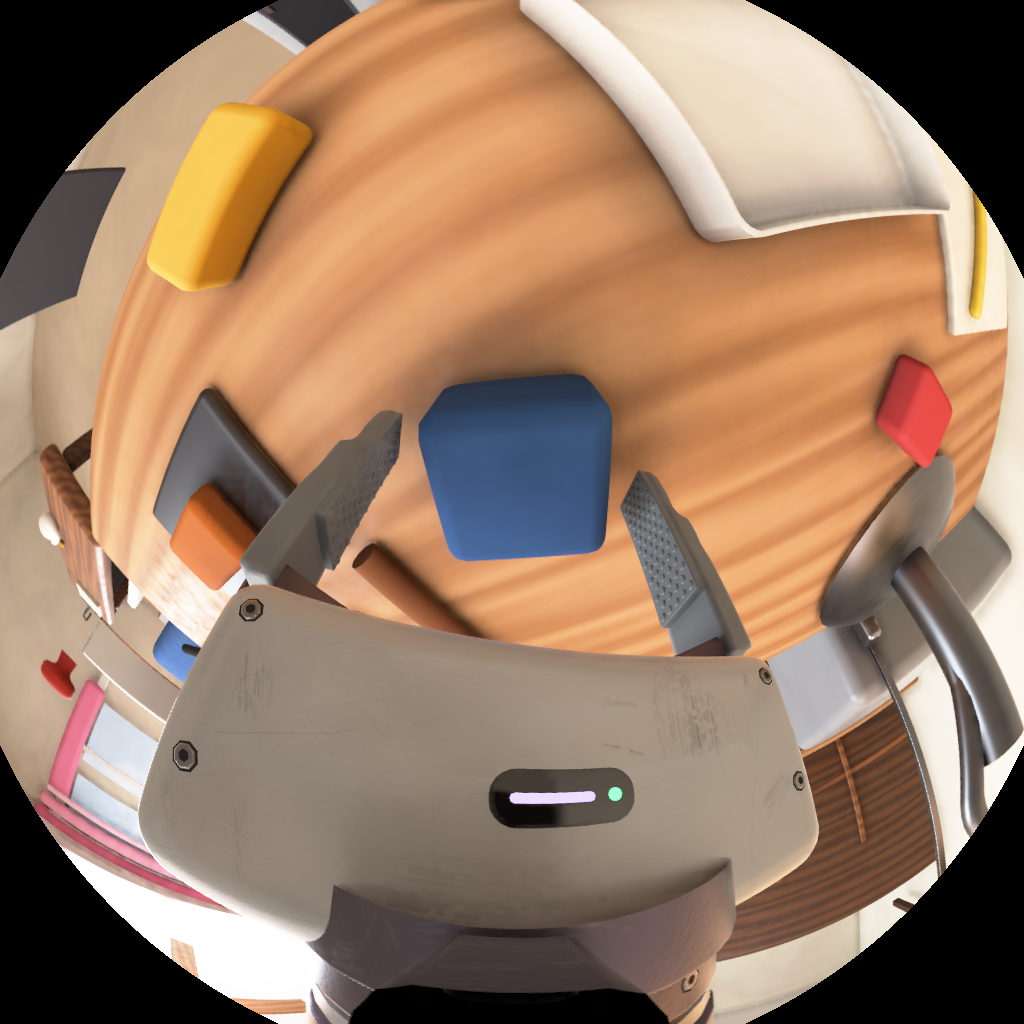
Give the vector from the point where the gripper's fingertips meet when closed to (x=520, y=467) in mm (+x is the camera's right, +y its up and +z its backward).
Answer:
(0, -6, 29)

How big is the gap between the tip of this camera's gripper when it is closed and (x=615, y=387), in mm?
57

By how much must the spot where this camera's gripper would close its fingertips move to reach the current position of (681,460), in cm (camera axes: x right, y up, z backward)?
(8.8, 0.6, -2.2)

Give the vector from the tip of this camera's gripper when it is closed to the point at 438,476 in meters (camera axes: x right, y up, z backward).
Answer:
(-0.030, -0.009, 0.026)

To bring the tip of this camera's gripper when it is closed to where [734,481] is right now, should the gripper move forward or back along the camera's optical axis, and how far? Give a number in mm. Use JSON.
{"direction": "forward", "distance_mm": 28}

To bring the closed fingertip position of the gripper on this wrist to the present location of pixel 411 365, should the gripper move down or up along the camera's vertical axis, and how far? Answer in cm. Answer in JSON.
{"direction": "up", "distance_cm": 4.5}

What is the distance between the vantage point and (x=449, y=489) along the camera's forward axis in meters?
0.122

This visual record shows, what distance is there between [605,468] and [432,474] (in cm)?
6.2

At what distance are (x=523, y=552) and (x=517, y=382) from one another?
6.9cm

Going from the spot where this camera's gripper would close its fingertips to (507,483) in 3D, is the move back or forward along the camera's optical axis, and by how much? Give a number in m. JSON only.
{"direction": "back", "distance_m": 0.025}

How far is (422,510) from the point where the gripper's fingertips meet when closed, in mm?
74

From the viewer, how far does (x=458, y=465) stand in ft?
0.379

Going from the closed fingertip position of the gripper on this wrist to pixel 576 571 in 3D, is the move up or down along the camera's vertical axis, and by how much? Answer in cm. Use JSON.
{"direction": "down", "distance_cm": 6.1}

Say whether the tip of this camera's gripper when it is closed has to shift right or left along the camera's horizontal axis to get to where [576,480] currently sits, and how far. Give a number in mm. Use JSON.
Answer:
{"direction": "right", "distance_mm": 19}

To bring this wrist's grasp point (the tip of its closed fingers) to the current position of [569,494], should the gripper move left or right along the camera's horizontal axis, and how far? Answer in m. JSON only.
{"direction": "right", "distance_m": 0.018}

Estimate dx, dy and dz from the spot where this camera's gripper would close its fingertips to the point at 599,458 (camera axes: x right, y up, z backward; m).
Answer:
(0.027, -0.003, 0.031)

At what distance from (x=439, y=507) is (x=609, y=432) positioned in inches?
2.72

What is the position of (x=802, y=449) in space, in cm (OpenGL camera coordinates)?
(18.2, 3.9, -15.5)

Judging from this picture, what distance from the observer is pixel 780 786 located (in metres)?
0.031

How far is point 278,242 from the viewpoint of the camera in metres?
0.097
